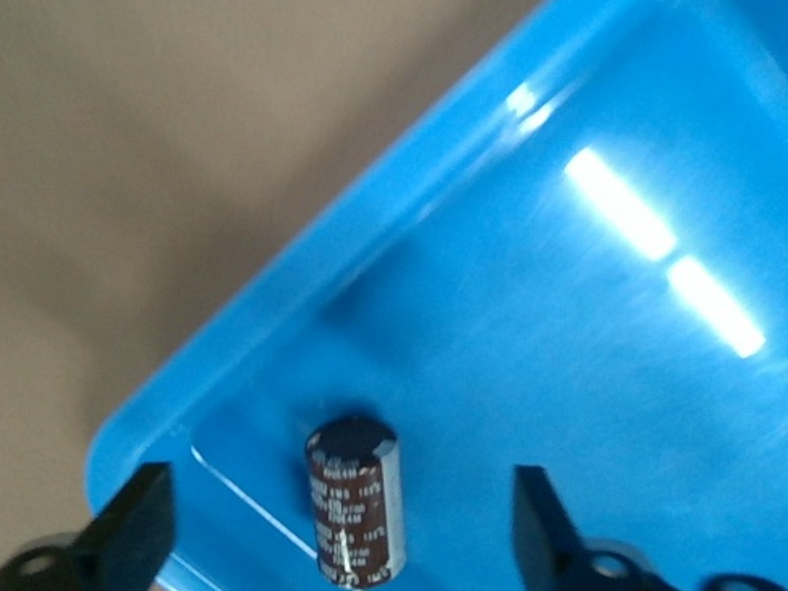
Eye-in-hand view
Operator: Where in the image do you see an electrolytic capacitor, and how far from the camera (in cm)?
Robot: <353, 502>, 19.5 centimeters
